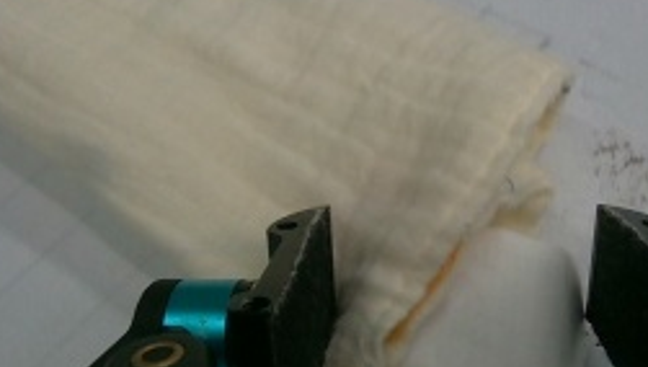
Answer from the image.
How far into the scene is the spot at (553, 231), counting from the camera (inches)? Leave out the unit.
4.0
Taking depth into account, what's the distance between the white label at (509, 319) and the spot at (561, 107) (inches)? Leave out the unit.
2.4
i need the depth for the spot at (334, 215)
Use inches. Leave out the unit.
4.0
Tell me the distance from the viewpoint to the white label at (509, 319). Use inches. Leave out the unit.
3.4
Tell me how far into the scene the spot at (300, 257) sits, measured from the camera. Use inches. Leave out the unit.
3.1
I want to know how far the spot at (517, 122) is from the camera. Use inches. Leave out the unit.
3.7
